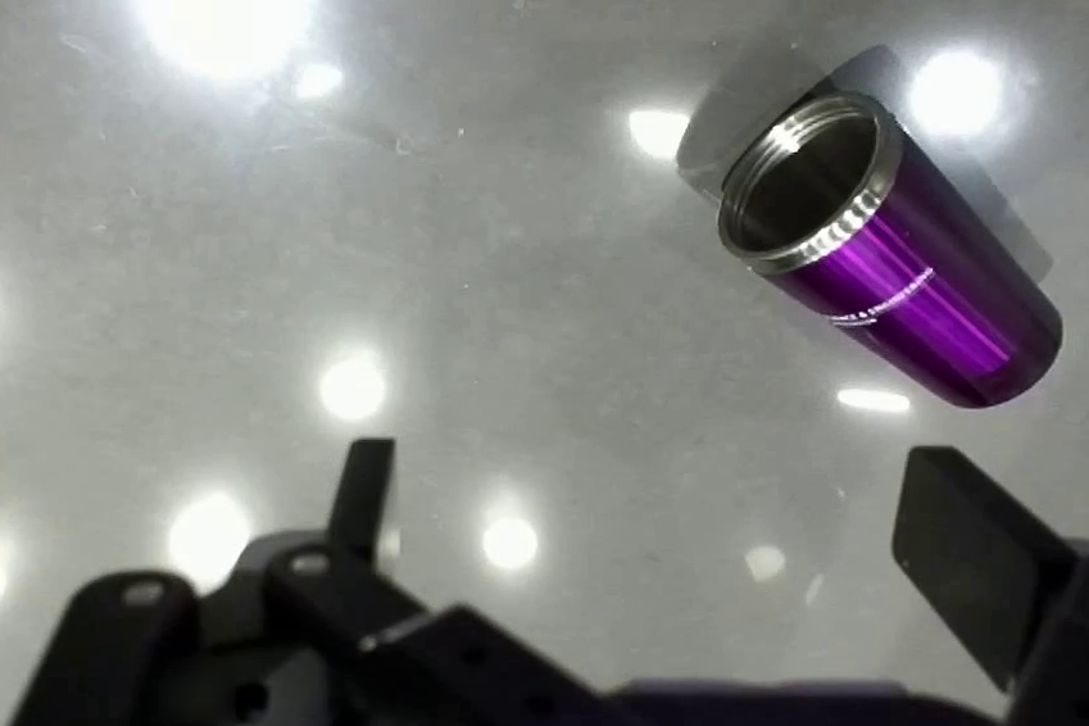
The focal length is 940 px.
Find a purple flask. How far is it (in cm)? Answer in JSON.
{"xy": [845, 221], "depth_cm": 36.9}
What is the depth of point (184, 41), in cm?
40.1
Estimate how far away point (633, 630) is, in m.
0.632
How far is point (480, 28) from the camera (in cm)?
40.3
